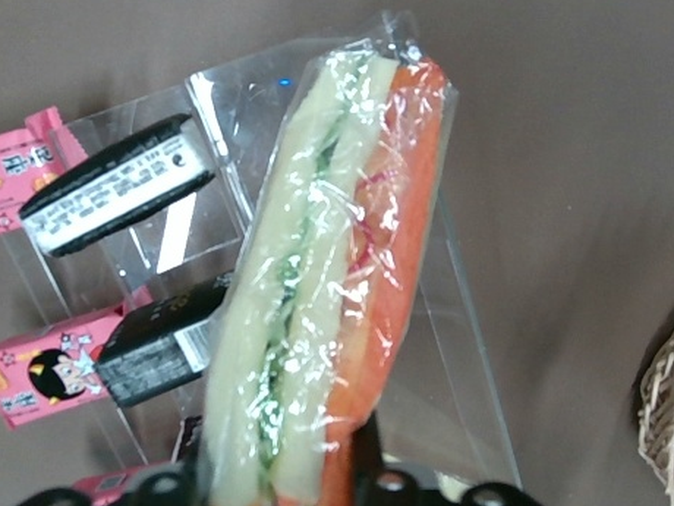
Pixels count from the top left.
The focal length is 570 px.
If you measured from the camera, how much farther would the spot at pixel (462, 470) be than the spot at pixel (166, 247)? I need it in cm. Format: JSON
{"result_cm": 6.5}
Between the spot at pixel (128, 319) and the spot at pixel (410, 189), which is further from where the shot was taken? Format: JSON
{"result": "spot at pixel (128, 319)"}
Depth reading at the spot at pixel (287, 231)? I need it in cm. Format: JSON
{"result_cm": 13.9}
